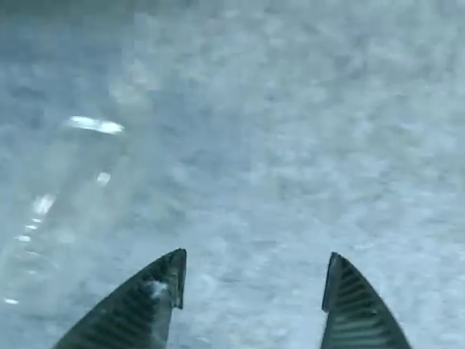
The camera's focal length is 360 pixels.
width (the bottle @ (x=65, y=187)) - 2.0 inches
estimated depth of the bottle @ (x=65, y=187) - 6.5 inches
